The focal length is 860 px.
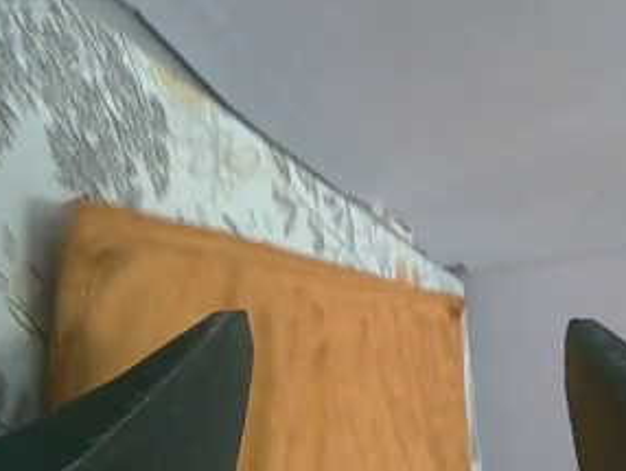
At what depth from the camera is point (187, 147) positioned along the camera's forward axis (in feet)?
0.68

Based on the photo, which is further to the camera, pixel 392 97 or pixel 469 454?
pixel 469 454

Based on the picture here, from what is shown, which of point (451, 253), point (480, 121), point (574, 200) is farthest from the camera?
point (451, 253)

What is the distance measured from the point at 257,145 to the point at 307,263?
46mm

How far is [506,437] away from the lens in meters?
0.70

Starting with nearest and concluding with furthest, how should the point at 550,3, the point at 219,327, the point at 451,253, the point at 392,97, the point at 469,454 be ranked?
the point at 219,327, the point at 550,3, the point at 392,97, the point at 469,454, the point at 451,253

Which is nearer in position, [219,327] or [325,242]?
[219,327]

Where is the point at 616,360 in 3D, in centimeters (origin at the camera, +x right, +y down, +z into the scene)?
(4.2, 1.7, 11.6)

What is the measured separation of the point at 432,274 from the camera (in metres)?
0.53

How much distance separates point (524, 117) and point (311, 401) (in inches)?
5.74

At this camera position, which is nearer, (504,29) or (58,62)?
(58,62)

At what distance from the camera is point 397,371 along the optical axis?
1.282 feet

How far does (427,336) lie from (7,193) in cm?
36.2

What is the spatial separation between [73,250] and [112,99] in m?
0.04

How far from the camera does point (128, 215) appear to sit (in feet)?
0.56

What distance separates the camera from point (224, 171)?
22.6 cm

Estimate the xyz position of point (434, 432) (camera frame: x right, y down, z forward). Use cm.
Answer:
(6.5, 10.6, 45.7)

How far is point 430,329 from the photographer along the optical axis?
490 millimetres

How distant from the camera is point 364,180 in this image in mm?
395

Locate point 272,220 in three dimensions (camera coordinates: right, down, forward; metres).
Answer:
(-0.011, -0.005, 0.258)

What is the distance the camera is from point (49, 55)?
0.515 ft

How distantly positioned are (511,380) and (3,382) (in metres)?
0.62

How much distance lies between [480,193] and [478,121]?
0.13 metres
